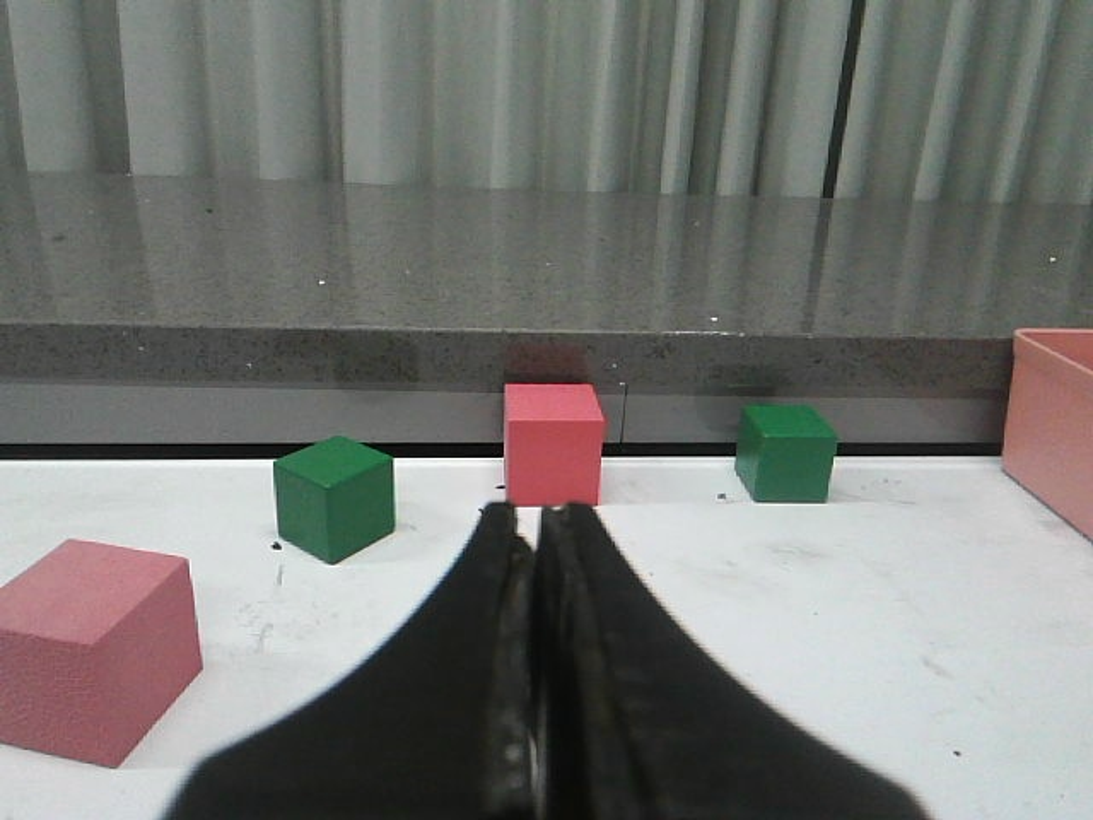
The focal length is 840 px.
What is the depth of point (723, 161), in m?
1.191
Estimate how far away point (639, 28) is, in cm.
112.0
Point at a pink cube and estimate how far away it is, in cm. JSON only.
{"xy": [550, 441], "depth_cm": 51.4}
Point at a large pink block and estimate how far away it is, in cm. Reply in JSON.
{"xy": [86, 643], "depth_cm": 30.9}
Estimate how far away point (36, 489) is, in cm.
52.8
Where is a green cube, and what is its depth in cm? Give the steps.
Pixel: (786, 451)
Endpoints: (737, 451), (834, 454)
Span in the image = sqrt((834 - 737)^2 + (454 - 451)^2) = 97 px
Real span ≈ 6.2 cm
Distance from the camera = focal length * real span / span in the image = 840 * 6.2 / 97 = 53.7 cm
